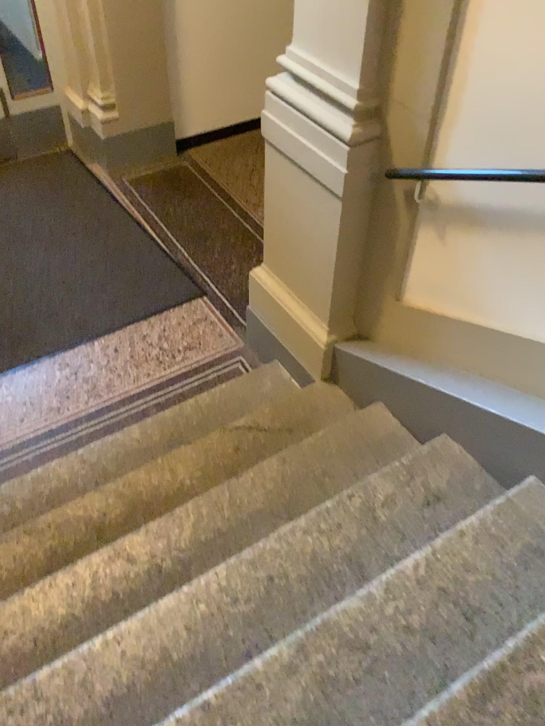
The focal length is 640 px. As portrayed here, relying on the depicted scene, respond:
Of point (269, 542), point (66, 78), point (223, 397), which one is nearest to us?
point (269, 542)

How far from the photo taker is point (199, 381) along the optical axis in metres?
3.16

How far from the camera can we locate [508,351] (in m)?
2.04

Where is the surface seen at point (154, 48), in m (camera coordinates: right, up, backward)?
(-0.77, 2.05, -4.14)

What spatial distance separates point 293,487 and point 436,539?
23.3 inches

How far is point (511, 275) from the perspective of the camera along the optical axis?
1.93m

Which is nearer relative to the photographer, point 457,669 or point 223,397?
point 457,669

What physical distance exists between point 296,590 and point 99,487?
102 centimetres

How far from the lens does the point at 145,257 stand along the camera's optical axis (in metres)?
3.89

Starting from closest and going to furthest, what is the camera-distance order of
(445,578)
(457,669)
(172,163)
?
(457,669) < (445,578) < (172,163)

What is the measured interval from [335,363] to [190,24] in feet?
9.32

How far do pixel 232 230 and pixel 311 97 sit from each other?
1962mm

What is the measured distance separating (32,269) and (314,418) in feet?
6.85

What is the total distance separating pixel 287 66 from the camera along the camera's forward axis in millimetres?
2292

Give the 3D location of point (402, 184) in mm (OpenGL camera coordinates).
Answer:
(444, 608, -2177)

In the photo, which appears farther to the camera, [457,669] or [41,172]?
[41,172]

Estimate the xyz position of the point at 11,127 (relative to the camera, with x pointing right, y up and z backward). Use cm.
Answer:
(-183, 166, -449)

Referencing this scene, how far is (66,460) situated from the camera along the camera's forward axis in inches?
108

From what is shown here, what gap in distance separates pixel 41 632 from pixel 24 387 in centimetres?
150

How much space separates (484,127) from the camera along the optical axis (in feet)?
5.87

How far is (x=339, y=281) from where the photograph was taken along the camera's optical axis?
2511mm

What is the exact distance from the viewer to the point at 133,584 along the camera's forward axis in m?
2.01

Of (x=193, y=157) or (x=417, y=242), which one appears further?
(x=193, y=157)
